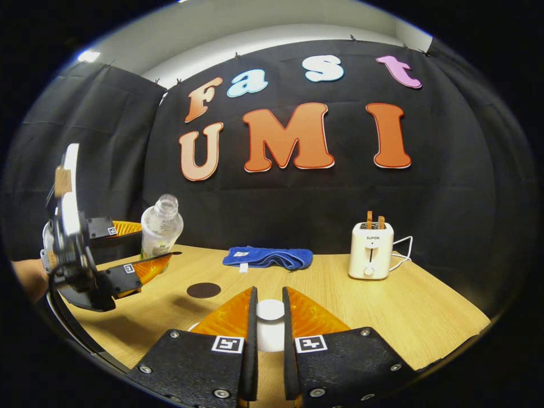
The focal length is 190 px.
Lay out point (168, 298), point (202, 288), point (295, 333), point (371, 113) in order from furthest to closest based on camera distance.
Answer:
point (371, 113)
point (202, 288)
point (168, 298)
point (295, 333)

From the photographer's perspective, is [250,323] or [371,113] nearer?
[250,323]

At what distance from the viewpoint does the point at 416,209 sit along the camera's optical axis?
1.658ft

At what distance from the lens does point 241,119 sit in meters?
0.735

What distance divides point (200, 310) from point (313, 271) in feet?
1.236

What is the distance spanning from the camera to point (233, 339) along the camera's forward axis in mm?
66

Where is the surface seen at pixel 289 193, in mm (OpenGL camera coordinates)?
(68, 45, -686)

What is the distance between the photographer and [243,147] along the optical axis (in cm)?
73.3

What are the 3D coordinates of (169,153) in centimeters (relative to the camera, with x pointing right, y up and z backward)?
(-59.4, 33.5, -89.0)

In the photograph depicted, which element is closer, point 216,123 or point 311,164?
point 311,164

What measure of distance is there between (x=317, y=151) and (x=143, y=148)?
1074mm

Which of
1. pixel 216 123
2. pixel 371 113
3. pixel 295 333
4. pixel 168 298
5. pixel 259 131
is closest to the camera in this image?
pixel 295 333

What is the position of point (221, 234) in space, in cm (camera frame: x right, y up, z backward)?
(-23.1, -15.8, -80.0)

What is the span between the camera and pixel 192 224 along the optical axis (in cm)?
84.2

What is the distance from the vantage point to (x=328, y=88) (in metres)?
0.583

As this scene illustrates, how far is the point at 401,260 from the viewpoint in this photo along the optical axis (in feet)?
1.581

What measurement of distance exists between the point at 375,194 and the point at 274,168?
400mm

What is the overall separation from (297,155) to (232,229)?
452 mm

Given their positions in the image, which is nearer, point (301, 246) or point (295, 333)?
point (295, 333)

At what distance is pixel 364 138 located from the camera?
55.4cm

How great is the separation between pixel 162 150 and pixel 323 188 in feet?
3.090

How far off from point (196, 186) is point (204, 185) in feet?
0.161

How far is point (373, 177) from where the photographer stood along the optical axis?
0.563m
